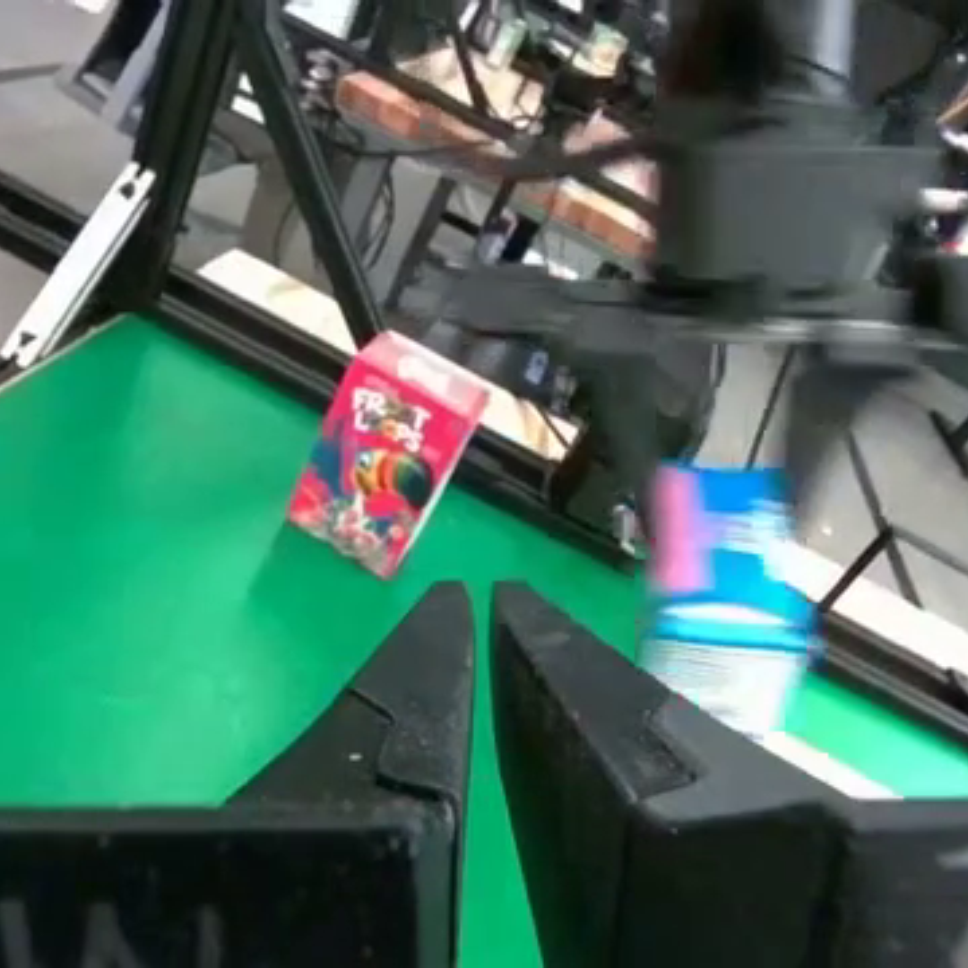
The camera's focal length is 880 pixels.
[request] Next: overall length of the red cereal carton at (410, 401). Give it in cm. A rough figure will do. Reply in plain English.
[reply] Measured end to end, the red cereal carton at (410, 401) is approximately 13 centimeters.
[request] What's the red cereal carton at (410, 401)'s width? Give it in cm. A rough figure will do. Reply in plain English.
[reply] Measured across, the red cereal carton at (410, 401) comes to 7 centimeters.
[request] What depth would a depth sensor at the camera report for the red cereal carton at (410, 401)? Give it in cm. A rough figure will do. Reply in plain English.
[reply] Looking through the camera, the red cereal carton at (410, 401) is about 46 centimeters away.
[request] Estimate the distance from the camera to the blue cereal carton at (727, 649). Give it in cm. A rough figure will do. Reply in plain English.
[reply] Relative to the camera, the blue cereal carton at (727, 649) sits at a depth of 26 centimeters.
